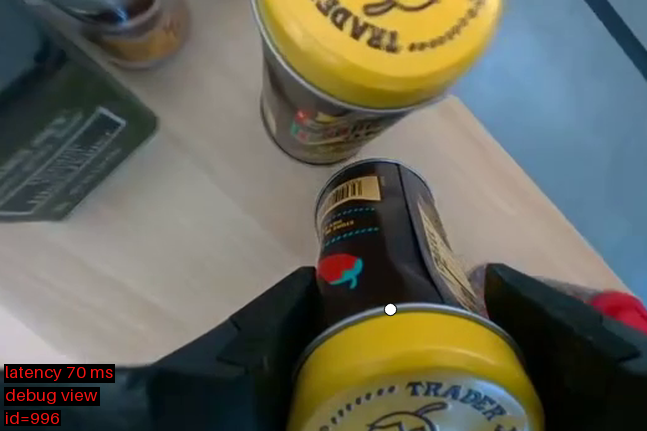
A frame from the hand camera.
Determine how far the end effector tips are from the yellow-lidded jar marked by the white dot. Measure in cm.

3.9 centimeters

